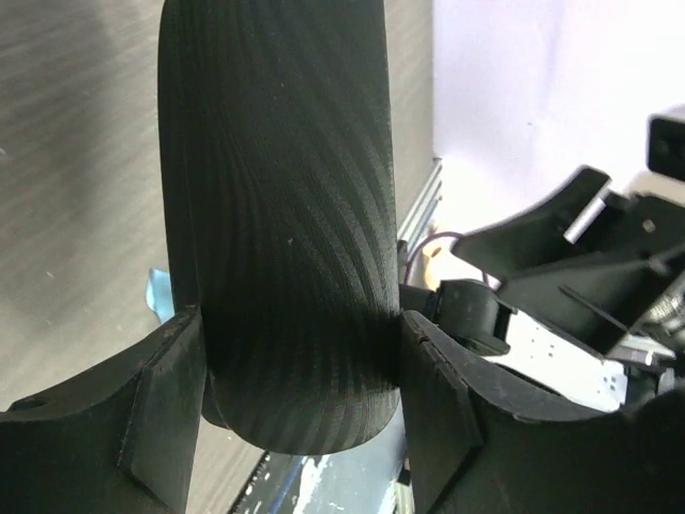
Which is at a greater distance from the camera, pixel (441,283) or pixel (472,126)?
Pixel (472,126)
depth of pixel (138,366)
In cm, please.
About 9.0 cm
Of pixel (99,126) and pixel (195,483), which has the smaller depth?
Pixel (99,126)
